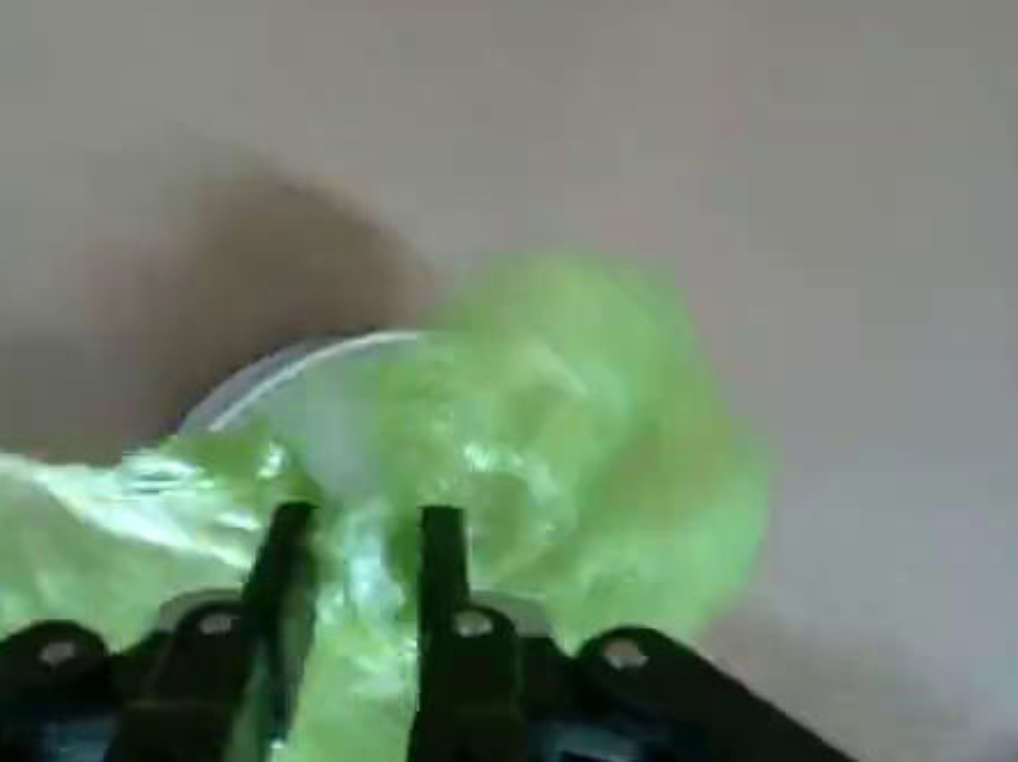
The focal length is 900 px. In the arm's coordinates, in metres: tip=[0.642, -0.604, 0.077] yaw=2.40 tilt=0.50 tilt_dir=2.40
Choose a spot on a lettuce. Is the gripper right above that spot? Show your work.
Lettuce: pixel (579, 392)
Where the gripper would land: (373, 553)
Offset right in the picture ≈ 0.039 m
Offset up in the picture ≈ 0.026 m
Picture right, in the arm's axes = (cos(yaw), sin(yaw)) = (cos(2.40), sin(2.40)) = (-0.737, 0.675)
Picture up, in the arm's axes = (-sin(yaw), cos(yaw)) = (-0.675, -0.737)
Move = offset right × picture right + offset up × picture up = 0.039 × (-0.737, 0.675) + 0.026 × (-0.675, -0.737) = (-0.046, 0.007) m
New position = tip + move = (0.642, -0.604) + (-0.046, 0.007) = (0.596, -0.597) m
Length of the move = √((-0.046)² + 0.007²) = 0.047 m
Lined up (within 0.02 m)? 0.047 ≥ 0.02, so no
